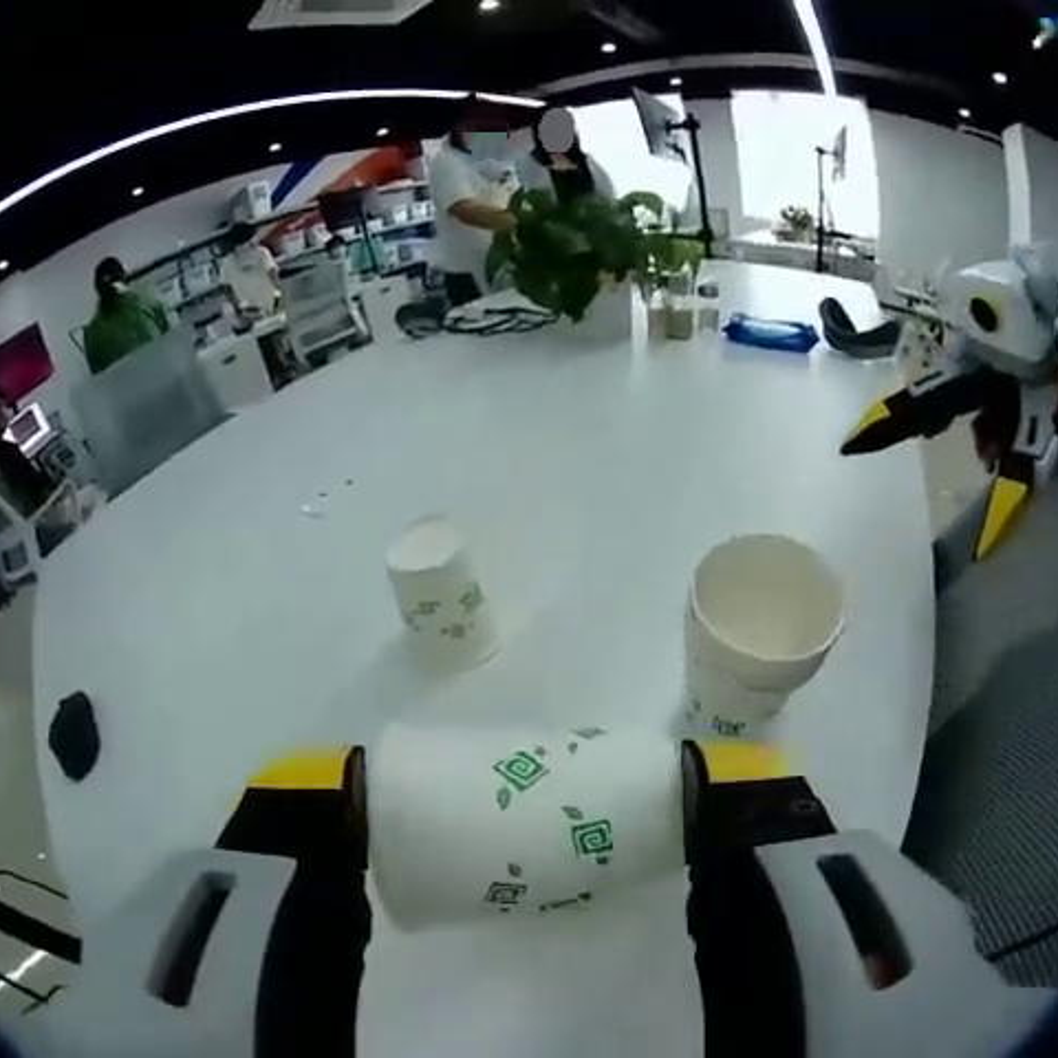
Operator: Length of the lone upside-down cup @ (441, 589)? Answer in a sentence.
Robot: The physical length of the lone upside-down cup @ (441, 589) comes to roughly 10.2 cm.
Operator: What's the as-the-crow-flies distance from the green-patterned paper cup @ (525, 827) to the lone upside-down cup @ (441, 589)? Answer in a sentence.
Robot: The distance of the green-patterned paper cup @ (525, 827) from the lone upside-down cup @ (441, 589) is about 18.8 cm.
Operator: Looking at this photo, what's the depth of the green-patterned paper cup @ (525, 827)? Answer in a sentence.
Robot: From the viewpoint of this photo, the green-patterned paper cup @ (525, 827) is 9.1 cm away.
